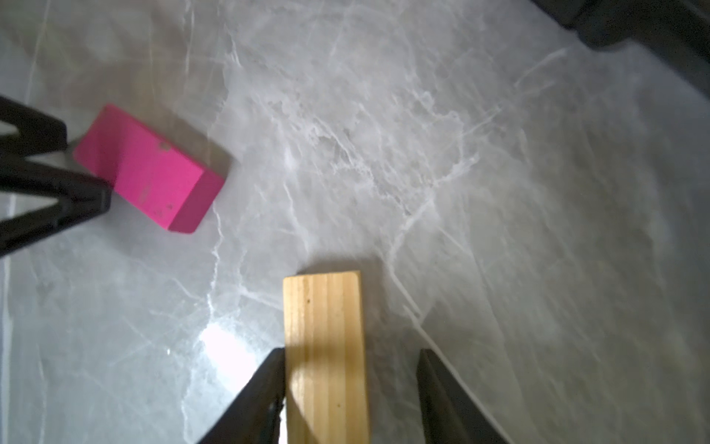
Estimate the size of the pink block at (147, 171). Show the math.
Actual span ≈ 6.1 cm
Edges: (88, 132), (206, 211)
Apparent span = √((206 - 88)² + (211 - 132)²) = 142 px
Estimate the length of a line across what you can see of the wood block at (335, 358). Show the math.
Actual span ≈ 2.8 cm
Edges: (285, 362), (364, 357)
Apparent span = √((364 - 285)² + (362 - 357)²) = 79 px
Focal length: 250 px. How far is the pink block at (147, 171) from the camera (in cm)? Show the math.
Depth = focal length × actual span / apparent span = 250 × 6.1 / 142 = 10.7 cm
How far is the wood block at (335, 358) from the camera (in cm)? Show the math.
Depth = focal length × actual span / apparent span = 250 × 2.8 / 79 = 8.9 cm
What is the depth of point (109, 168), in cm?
10.8
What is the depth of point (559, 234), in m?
0.10
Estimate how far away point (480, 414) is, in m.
0.07
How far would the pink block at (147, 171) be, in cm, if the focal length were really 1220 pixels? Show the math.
Depth = focal length × actual span / apparent span = 1220 × 6.1 / 142 = 52.4 cm
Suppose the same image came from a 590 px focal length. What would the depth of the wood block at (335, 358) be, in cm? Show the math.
Depth = focal length × actual span / apparent span = 590 × 2.8 / 79 = 20.9 cm
